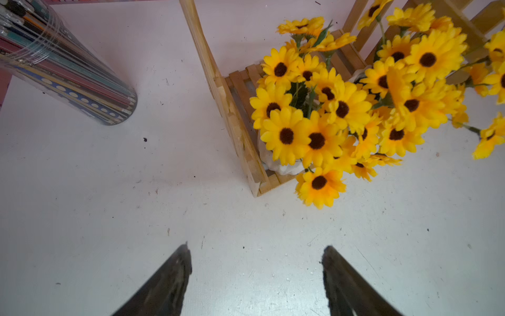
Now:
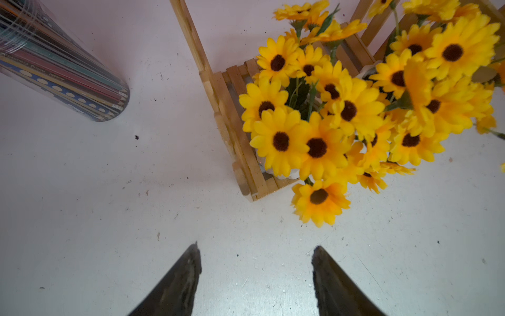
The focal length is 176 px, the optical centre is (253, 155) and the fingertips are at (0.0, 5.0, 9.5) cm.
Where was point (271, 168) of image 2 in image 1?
[278, 159]
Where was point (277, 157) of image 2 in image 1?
[283, 149]
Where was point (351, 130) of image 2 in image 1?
[344, 125]
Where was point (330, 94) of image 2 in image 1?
[326, 95]
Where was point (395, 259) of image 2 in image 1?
[389, 247]
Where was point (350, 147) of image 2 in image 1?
[344, 139]
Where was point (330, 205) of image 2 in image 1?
[329, 190]
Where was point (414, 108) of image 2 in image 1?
[395, 106]
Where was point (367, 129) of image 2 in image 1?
[358, 124]
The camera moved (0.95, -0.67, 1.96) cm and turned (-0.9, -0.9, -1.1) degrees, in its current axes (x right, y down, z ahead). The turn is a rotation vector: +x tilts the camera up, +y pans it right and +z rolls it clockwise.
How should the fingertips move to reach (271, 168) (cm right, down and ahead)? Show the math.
In image 1: (278, 159)
Lens distortion: small
Without the rotation = (278, 159) rotated by (0.9, 0.9, 1.1) degrees = (281, 157)
Parallax in y = 157 − 168 = -11 px
Pixels from centre = 157 − 155 = 2 px
Depth = (focal length × move down − pixels from centre × move ahead) ÷ parallax = (176 × (-0.67) − 2 × 1.96) ÷ (-11) = (-117.92 − 3.92) ÷ (-11) = -121.84 ÷ (-11) = 11.1 cm
Right of the camera = (x − centre x) × depth ÷ focal length = (271 − 253) × 11.1 ÷ 176 = 1.1 cm
Down from the camera = (y − centre y) × depth ÷ focal length = (168 − 155) × 11.1 ÷ 176 = 0.8 cm
Offset = (right, down, depth) − fingertips = (1.1, 0.8, 11.1) − (0.0, 5.0, 9.5) = (1.1, -4.2, 1.6) cm
Between the fingers? no
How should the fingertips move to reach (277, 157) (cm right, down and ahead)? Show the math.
In image 1: (283, 149)
Lens distortion: small
Without the rotation = (283, 149) rotated by (0.9, 0.9, 1.1) degrees = (286, 147)
Parallax in y = 147 − 157 = -10 px
Pixels from centre = 147 − 155 = -8 px
Depth = (focal length × move down − pixels from centre × move ahead) ÷ parallax = (176 × (-0.67) − (-8) × 1.96) ÷ (-10) = (-117.92 − (-15.68)) ÷ (-10) = -102.24 ÷ (-10) = 10.2 cm
Right of the camera = (x − centre x) × depth ÷ focal length = (277 − 253) × 10.2 ÷ 176 = 1.4 cm
Down from the camera = (y − centre y) × depth ÷ focal length = (157 − 155) × 10.2 ÷ 176 = 0.1 cm
Offset = (right, down, depth) − fingertips = (1.4, 0.1, 10.2) − (0.0, 5.0, 9.5) = (1.4, -4.9, 0.7) cm
Between the fingers? no
